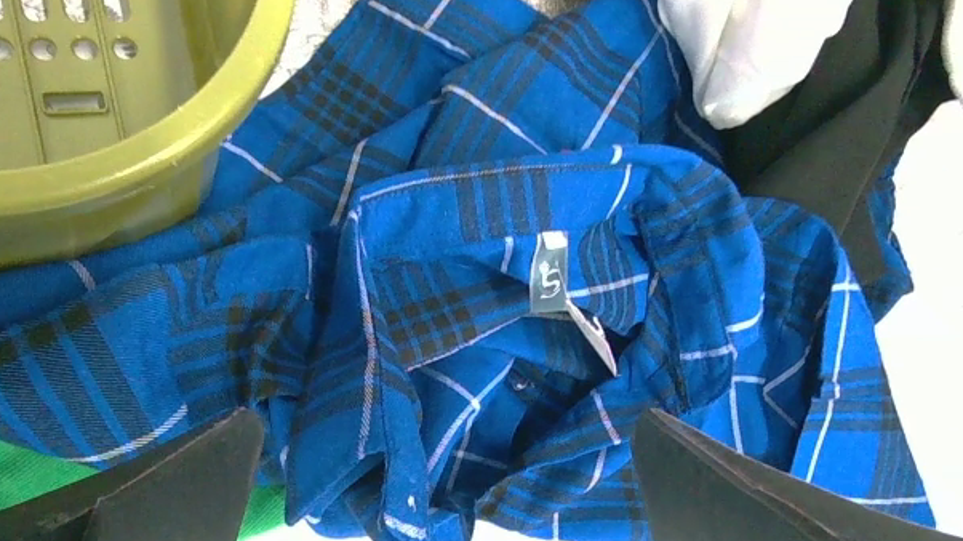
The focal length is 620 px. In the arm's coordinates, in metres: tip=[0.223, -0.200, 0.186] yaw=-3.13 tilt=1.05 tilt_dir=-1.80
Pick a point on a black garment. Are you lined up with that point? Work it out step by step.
Black garment: pixel (819, 146)
Going straight down, the gripper lands at: (383, 424)
Error right in the picture ≈ 0.227 m
Error up in the picture ≈ 0.138 m
Picture right, in the arm's axes = (cos(yaw), sin(yaw)) = (cos(-3.13), sin(-3.13)) = (-1.000, -0.012)
Picture up, in the arm's axes = (-sin(yaw), cos(yaw)) = (0.012, -1.000)
Move = error right * picture right + error up * picture up = 0.227 * (-1.000, -0.012) + 0.138 * (0.012, -1.000) = (-0.225, -0.141) m
Target = tip + move = (0.223, -0.200) + (-0.225, -0.141) = (-0.002, -0.341) m
Length of the move = sqrt((-0.225)^2 + (-0.141)^2) = 0.266 m
Lined up (within 0.02 m)? 0.266 >= 0.02, so no
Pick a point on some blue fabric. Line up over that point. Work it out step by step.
Blue fabric: pixel (339, 296)
Going straight down, the gripper lands at: (383, 424)
Error right in the picture ≈ -0.004 m
Error up in the picture ≈ 0.050 m
Picture right, in the arm's axes = (cos(yaw), sin(yaw)) = (cos(-3.13), sin(-3.13)) = (-1.000, -0.012)
Picture up, in the arm's axes = (-sin(yaw), cos(yaw)) = (0.012, -1.000)
Move = error right * picture right + error up * picture up = -0.004 * (-1.000, -0.012) + 0.050 * (0.012, -1.000) = (0.005, -0.050) m
Target = tip + move = (0.223, -0.200) + (0.005, -0.050) = (0.228, -0.250) m
Length of the move = sqrt(0.005^2 + (-0.050)^2) = 0.050 m
Already lined up (within 0.02 m)? 0.050 >= 0.02, so no
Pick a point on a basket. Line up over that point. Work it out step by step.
Basket: pixel (98, 85)
Going straight down, the gripper lands at: (383, 424)
Error right in the picture ≈ -0.103 m
Error up in the picture ≈ 0.150 m
Picture right, in the arm's axes = (cos(yaw), sin(yaw)) = (cos(-3.13), sin(-3.13)) = (-1.000, -0.012)
Picture up, in the arm's axes = (-sin(yaw), cos(yaw)) = (0.012, -1.000)
Move = error right * picture right + error up * picture up = -0.103 * (-1.000, -0.012) + 0.150 * (0.012, -1.000) = (0.105, -0.149) m
Target = tip + move = (0.223, -0.200) + (0.105, -0.149) = (0.328, -0.349) m
Length of the move = sqrt(0.105^2 + (-0.149)^2) = 0.182 m
Already lined up (within 0.02 m)? 0.182 >= 0.02, so no
